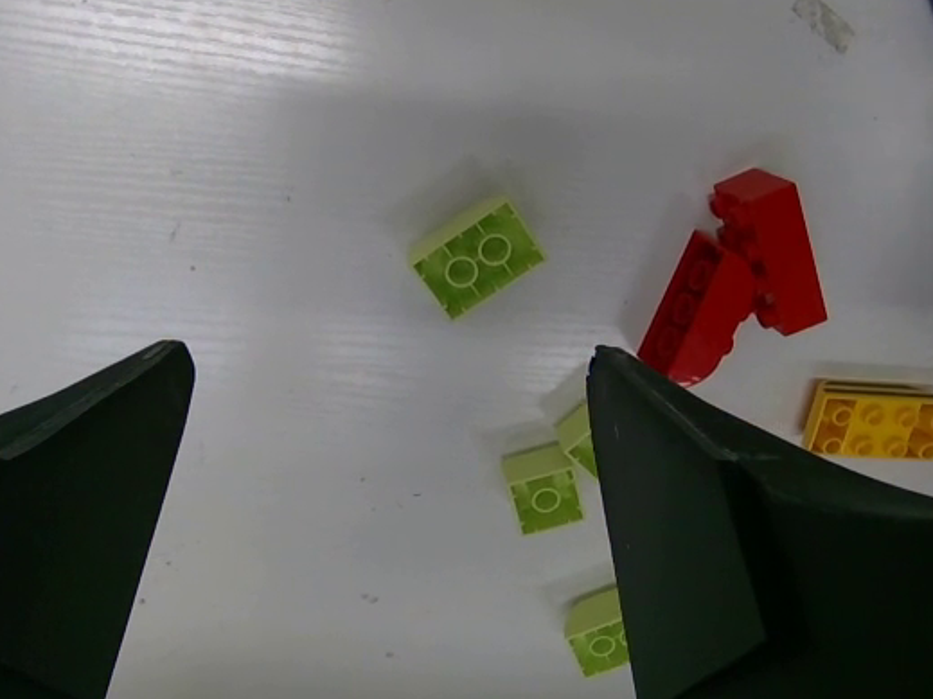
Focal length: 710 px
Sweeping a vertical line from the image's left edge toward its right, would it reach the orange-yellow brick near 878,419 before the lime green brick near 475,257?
No
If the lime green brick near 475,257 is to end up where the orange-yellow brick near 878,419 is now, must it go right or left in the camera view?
Right
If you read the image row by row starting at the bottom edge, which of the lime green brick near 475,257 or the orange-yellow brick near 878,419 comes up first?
The orange-yellow brick
